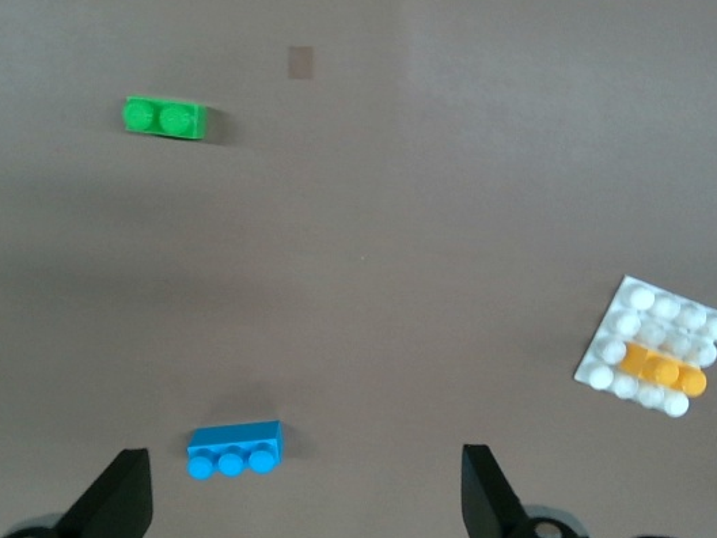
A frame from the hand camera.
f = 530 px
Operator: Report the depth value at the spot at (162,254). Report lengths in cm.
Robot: around 53 cm
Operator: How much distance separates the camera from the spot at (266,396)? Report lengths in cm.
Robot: around 58 cm
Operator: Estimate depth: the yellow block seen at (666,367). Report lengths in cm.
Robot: around 55 cm
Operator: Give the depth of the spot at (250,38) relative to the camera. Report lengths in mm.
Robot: around 488 mm
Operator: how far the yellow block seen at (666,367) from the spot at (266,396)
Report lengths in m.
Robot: around 0.42 m
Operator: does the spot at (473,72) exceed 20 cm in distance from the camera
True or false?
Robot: true
